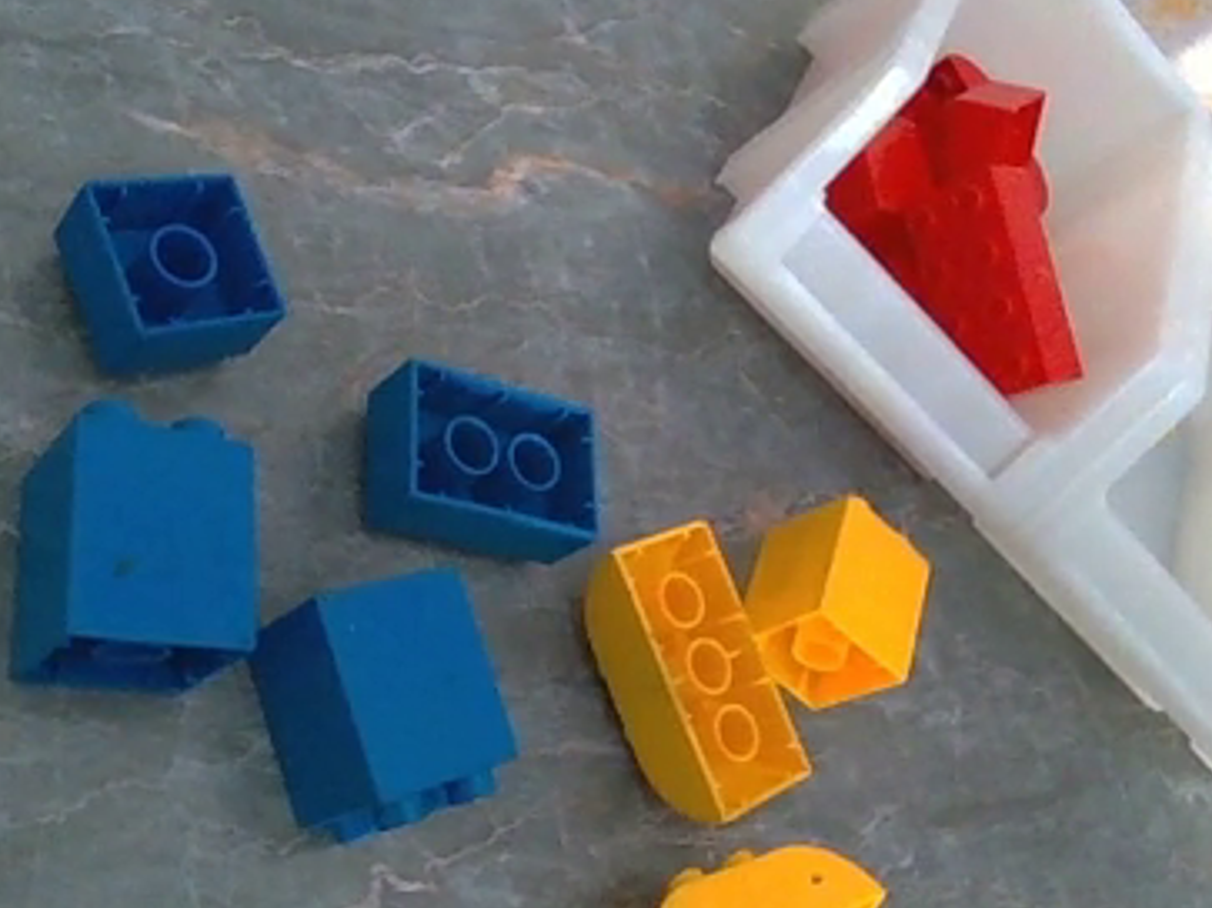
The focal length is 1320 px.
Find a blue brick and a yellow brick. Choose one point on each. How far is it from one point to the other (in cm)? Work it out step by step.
Blue brick: at (138, 509), depth ≈ 21.6 cm
Yellow brick: at (836, 582), depth ≈ 31.8 cm
Offset in the image plane ≈ 13.7 cm
Depth offset = 31.8 − 21.6 = 10.2 cm
Distance = √(offset in the image plane² + depth offset²) = √(13.7² + 10.2²) = 17.1 cm
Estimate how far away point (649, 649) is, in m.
0.287
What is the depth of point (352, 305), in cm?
29.8
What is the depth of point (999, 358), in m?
0.369
